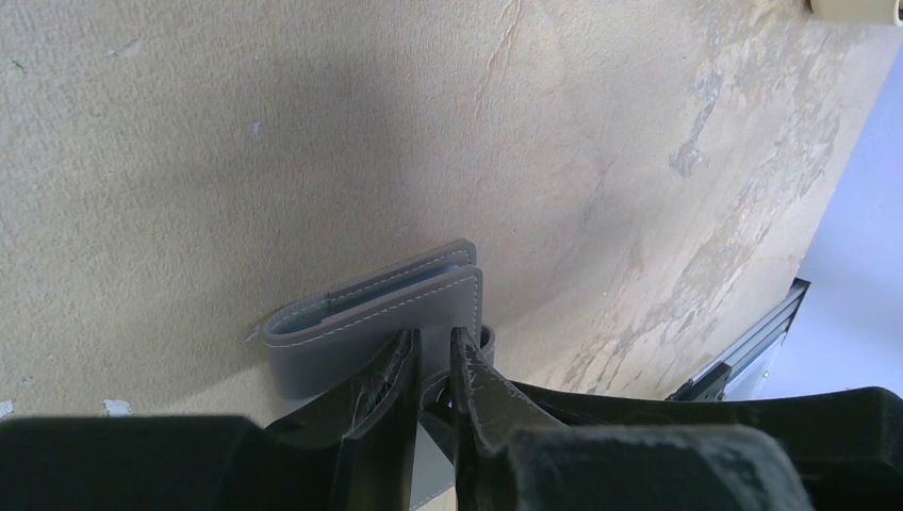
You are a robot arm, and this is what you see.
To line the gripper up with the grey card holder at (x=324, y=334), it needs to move 0.03 m left.
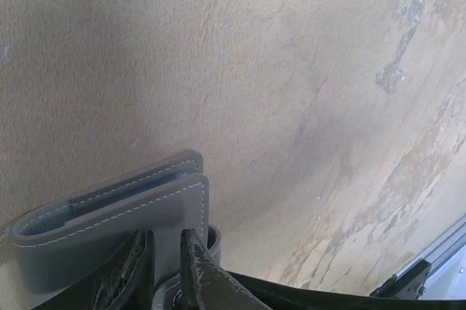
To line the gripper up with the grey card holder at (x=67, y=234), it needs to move 0.03 m left.
